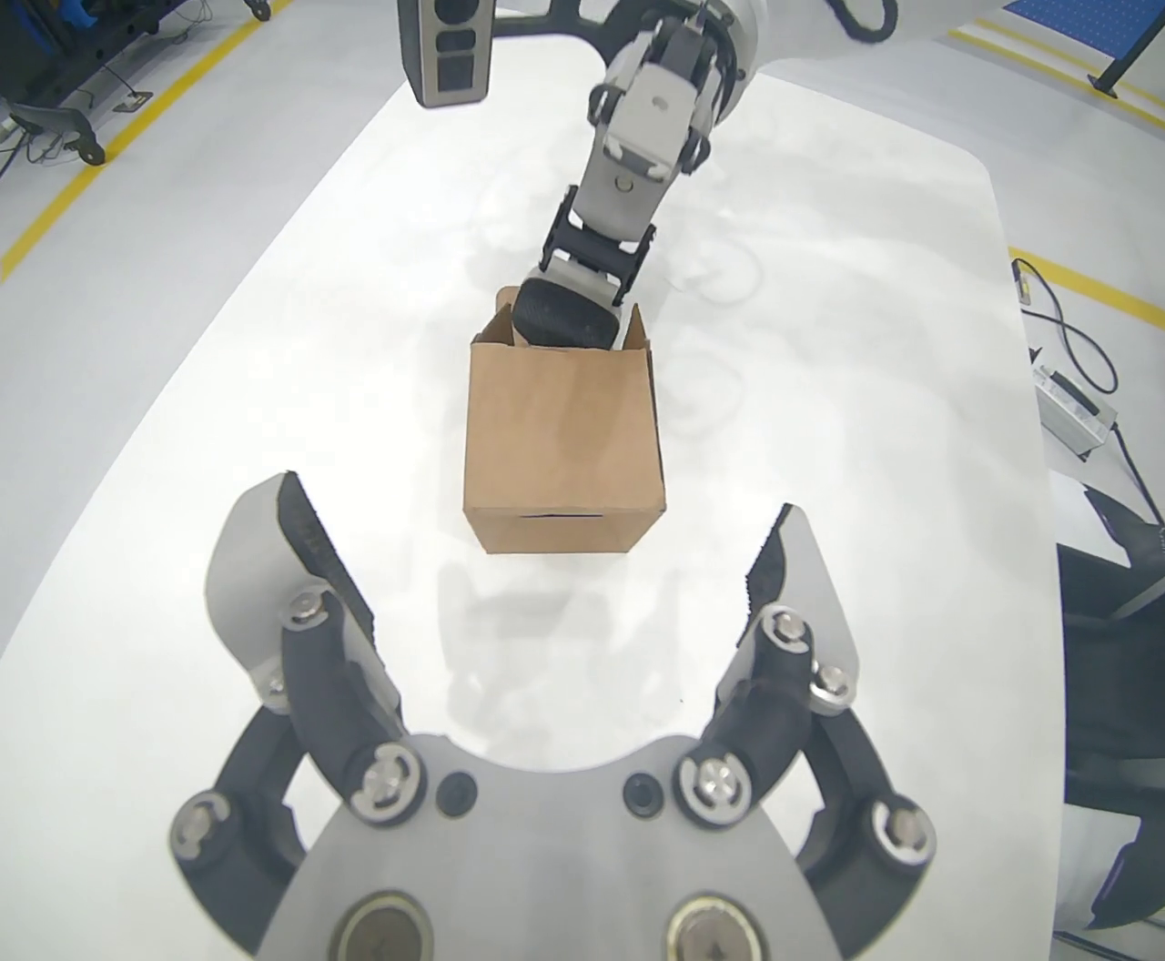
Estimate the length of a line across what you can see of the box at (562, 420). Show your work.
Real size ≈ 8.2 cm
Endpoints: (467, 420), (656, 420)
Apparent size = 656 − 467 = 189 px
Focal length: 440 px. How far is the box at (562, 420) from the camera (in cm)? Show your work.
Depth = focal length × real size / apparent size = 440 × 8.2 / 189 = 19.1 cm
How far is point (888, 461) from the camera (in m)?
0.281
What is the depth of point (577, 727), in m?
0.210
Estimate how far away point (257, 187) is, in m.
1.210
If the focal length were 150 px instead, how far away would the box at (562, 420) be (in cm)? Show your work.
Depth = focal length × real size / apparent size = 150 × 8.2 / 189 = 6.5 cm
